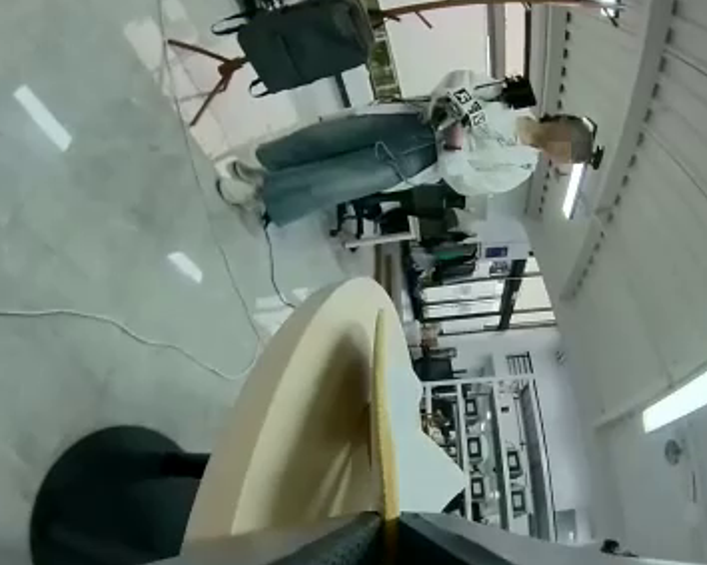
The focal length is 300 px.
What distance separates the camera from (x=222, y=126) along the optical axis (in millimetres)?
1546

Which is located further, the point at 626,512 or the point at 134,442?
the point at 626,512

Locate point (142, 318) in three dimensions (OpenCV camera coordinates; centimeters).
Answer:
(-65.0, 7.9, 85.2)

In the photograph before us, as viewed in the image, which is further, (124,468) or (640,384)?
(640,384)

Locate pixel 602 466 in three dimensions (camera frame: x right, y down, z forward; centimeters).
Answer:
(301.1, 204.5, 246.1)

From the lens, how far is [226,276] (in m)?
1.302

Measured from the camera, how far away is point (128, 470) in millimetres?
632

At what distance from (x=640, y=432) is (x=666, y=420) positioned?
1031 mm

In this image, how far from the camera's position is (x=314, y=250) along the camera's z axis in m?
2.360

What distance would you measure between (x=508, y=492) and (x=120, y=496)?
125.04 inches

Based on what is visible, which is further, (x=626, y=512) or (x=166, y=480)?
(x=626, y=512)

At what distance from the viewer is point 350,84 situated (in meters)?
4.096

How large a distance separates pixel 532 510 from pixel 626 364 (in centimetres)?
189.6

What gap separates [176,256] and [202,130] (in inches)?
26.85

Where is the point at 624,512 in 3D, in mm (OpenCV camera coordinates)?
(3074, 2397, 1948)

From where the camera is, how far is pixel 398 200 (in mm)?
2464

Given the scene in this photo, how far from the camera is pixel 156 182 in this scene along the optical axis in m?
1.010

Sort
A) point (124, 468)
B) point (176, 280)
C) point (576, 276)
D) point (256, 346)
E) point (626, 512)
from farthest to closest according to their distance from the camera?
point (576, 276)
point (626, 512)
point (256, 346)
point (176, 280)
point (124, 468)

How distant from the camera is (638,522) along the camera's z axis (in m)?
1.663

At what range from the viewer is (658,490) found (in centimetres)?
153.6

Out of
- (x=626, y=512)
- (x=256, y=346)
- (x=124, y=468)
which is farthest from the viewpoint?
(x=626, y=512)

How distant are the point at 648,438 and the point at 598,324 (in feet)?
5.091

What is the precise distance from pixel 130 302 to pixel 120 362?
18.1cm
